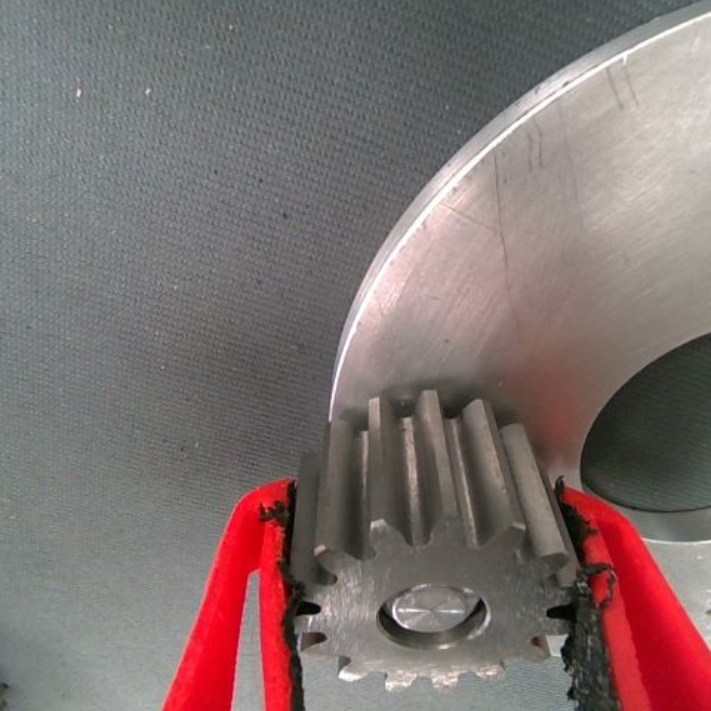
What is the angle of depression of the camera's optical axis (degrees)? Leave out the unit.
57
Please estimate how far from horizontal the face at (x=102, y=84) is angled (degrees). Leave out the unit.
0
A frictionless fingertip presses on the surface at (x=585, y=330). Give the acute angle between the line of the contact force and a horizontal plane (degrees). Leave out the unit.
88
